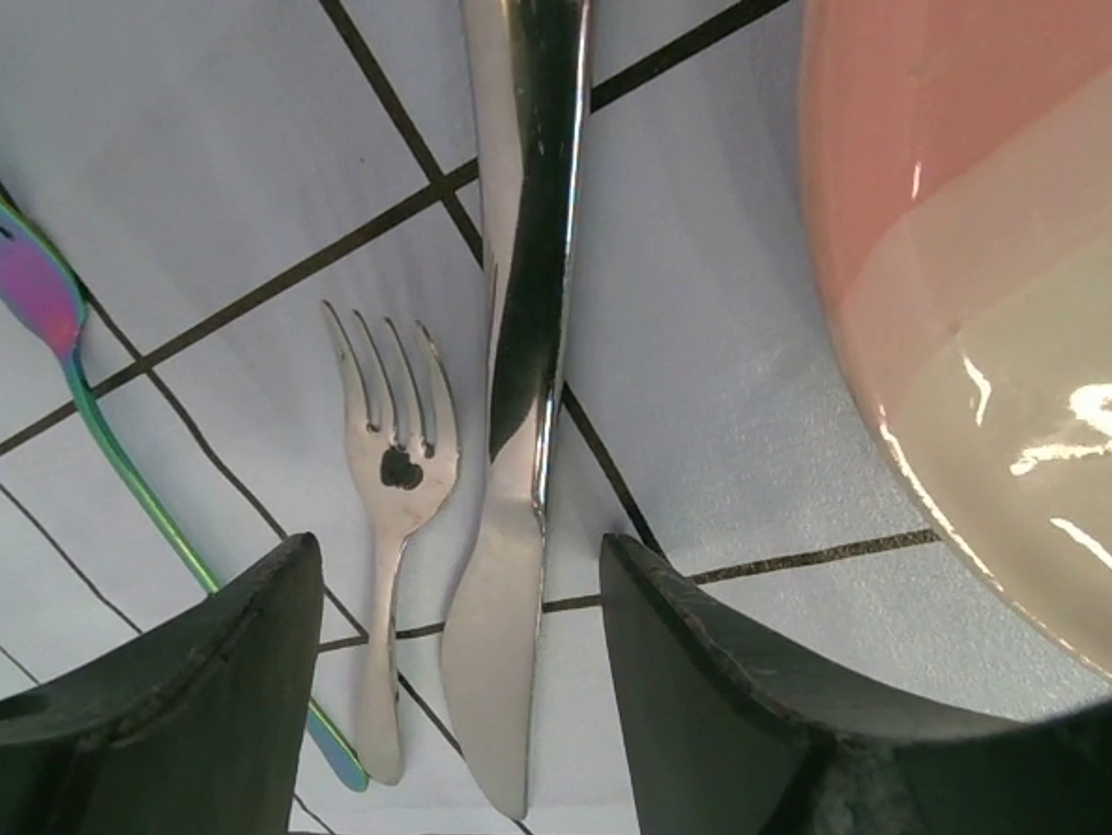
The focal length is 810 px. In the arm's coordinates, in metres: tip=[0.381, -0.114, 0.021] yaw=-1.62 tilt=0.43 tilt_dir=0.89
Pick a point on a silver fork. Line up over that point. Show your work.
Silver fork: pixel (403, 463)
Spot straight below the gripper: (479, 514)
Error right in the image ≈ -0.015 m
Error up in the image ≈ 0.009 m
Image right, in the arm's axes = (cos(yaw), sin(yaw)) = (cos(-1.62), sin(-1.62)) = (-0.049, -0.999)
Image up, in the arm's axes = (-sin(yaw), cos(yaw)) = (0.999, -0.049)
Move = error right * image right + error up * image up = -0.015 * (-0.049, -0.999) + 0.009 * (0.999, -0.049) = (0.010, 0.015) m
New position = tip + move = (0.381, -0.114) + (0.010, 0.015) = (0.391, -0.099) m
Length of the move = sqrt(0.010^2 + 0.015^2) = 0.018 m
Lined up to begin with (within 0.02 m)? 0.018 < 0.02, so yes
